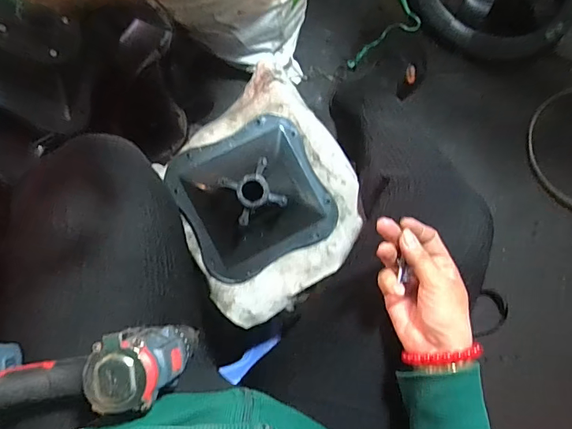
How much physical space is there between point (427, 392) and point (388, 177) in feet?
0.83

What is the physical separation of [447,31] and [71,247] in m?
0.86

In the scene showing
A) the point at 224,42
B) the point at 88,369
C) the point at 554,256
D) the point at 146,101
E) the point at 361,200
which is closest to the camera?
the point at 88,369

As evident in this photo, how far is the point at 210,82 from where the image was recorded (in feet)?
2.66

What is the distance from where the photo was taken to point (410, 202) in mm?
473

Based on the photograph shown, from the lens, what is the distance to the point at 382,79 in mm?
733

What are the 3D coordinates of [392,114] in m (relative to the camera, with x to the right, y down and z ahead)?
(0.165, -0.155, 0.629)

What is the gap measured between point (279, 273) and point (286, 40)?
18.85 inches

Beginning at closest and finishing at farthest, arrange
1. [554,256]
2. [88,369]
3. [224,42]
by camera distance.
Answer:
[88,369] → [224,42] → [554,256]

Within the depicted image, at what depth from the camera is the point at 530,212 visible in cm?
83.1

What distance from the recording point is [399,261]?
15.33 inches

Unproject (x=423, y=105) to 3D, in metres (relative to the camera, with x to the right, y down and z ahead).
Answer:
(0.292, -0.230, 0.858)

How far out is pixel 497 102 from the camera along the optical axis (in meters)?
0.89

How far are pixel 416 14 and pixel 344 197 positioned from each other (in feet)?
1.94

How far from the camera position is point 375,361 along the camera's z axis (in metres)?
0.42

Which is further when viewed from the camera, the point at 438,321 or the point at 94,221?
the point at 94,221

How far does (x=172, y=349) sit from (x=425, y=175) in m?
0.34

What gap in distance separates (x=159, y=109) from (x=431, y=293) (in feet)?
1.61

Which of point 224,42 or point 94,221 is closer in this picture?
point 94,221

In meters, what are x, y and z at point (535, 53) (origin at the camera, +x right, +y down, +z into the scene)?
(0.584, -0.376, 0.922)

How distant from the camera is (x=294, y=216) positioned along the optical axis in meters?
0.55

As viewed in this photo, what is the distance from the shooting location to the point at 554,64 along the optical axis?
3.028ft

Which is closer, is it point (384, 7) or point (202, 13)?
point (202, 13)
